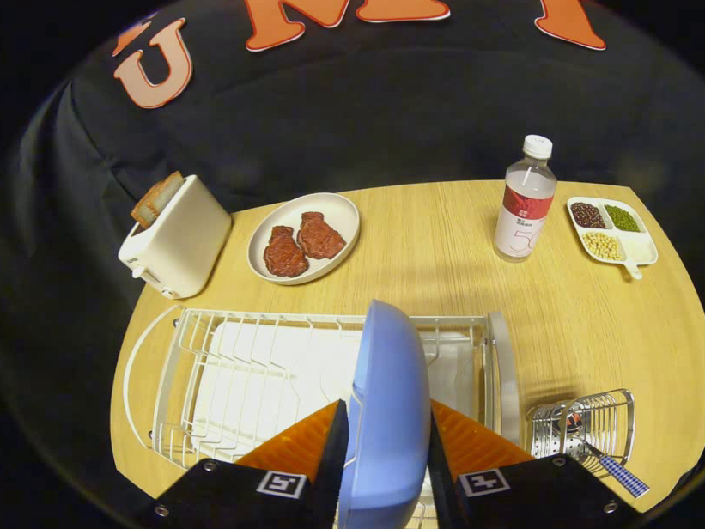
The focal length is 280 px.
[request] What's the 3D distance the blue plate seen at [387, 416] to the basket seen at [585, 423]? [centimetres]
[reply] 24.8 centimetres
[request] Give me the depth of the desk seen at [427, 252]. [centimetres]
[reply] 38.3 centimetres
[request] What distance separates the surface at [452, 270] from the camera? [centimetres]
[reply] 35.1 centimetres
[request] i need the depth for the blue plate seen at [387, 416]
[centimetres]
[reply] 9.2 centimetres
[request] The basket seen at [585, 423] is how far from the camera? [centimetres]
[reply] 15.7 centimetres
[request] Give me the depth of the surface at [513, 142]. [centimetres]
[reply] 41.5 centimetres
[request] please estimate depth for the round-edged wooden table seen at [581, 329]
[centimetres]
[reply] 24.3 centimetres
